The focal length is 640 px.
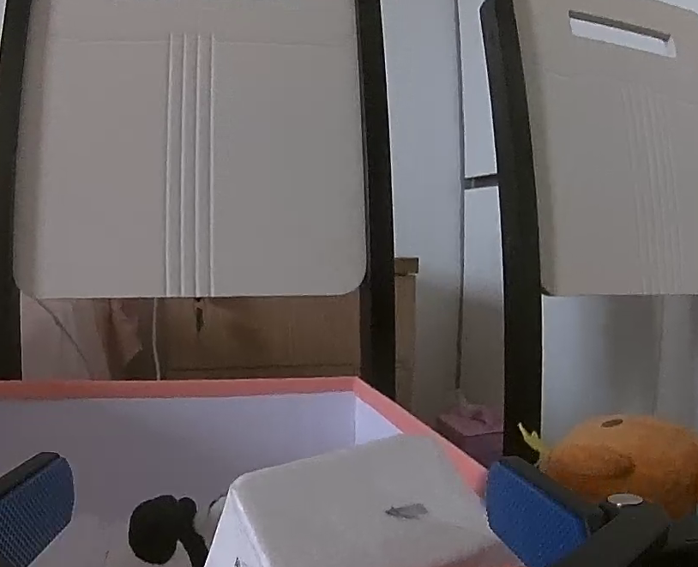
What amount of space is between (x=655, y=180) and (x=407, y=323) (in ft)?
1.72

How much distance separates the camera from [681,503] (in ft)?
1.06

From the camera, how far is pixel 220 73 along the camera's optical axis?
51.9cm

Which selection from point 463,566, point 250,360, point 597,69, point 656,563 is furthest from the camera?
point 250,360

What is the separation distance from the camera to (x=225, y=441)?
1.568 ft

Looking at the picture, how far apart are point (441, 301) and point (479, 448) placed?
41.1 centimetres

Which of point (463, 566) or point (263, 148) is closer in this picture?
point (463, 566)

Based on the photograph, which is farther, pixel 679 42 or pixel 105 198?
pixel 679 42

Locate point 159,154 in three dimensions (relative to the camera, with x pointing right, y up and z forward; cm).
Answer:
(-15.3, 10.7, 50.5)

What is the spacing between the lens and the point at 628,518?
3.55 inches

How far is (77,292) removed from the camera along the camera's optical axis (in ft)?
1.59

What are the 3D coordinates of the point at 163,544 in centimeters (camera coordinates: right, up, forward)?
(-10.2, -14.7, 32.9)

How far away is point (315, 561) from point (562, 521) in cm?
9.4

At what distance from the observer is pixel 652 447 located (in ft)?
1.09

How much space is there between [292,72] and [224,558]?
433 millimetres

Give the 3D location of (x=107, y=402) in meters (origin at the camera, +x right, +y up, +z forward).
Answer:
(-0.182, -0.090, 0.457)

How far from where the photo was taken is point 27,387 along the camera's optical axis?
44.4 cm

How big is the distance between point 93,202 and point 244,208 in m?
0.12

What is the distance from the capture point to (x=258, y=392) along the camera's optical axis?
48.3 cm

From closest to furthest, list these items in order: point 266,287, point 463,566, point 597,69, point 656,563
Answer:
point 656,563 → point 463,566 → point 266,287 → point 597,69

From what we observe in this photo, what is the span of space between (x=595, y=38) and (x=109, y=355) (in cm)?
86.1

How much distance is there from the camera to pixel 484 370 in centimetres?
143.2

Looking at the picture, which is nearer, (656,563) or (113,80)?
(656,563)
